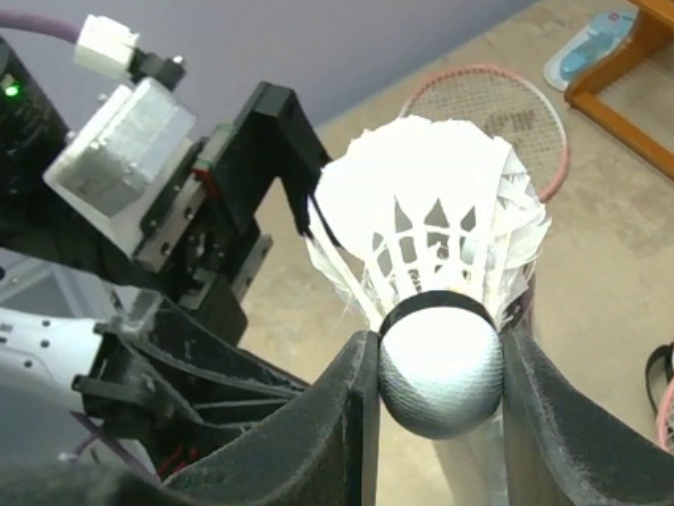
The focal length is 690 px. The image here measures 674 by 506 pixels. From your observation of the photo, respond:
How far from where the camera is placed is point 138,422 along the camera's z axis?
22.17 inches

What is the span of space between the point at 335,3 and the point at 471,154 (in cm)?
70.0

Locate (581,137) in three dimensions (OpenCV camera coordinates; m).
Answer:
(0.282, -0.134, 0.767)

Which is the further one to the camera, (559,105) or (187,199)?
(559,105)

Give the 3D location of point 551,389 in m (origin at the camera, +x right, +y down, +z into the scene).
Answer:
(0.033, 0.021, 0.102)

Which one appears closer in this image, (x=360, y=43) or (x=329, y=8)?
(x=329, y=8)

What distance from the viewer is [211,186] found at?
0.33 m

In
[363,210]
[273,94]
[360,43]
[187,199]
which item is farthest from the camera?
[360,43]

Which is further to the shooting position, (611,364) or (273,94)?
(611,364)

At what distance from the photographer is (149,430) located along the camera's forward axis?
567 mm

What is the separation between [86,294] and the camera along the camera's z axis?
763 millimetres

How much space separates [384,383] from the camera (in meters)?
0.14

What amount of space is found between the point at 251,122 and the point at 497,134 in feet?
1.70

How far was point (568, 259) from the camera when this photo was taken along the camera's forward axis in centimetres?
68.4

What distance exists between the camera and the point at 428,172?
6.57 inches

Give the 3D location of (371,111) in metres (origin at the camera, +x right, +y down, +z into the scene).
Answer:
(0.046, -0.175, 0.869)

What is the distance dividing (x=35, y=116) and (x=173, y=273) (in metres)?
0.09

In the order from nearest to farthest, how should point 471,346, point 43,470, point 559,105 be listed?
point 43,470 → point 471,346 → point 559,105

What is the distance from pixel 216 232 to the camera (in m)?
0.36

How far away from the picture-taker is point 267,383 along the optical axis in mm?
320

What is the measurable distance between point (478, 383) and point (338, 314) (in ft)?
1.92

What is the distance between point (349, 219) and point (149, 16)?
635mm

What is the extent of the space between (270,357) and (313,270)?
4.18 inches
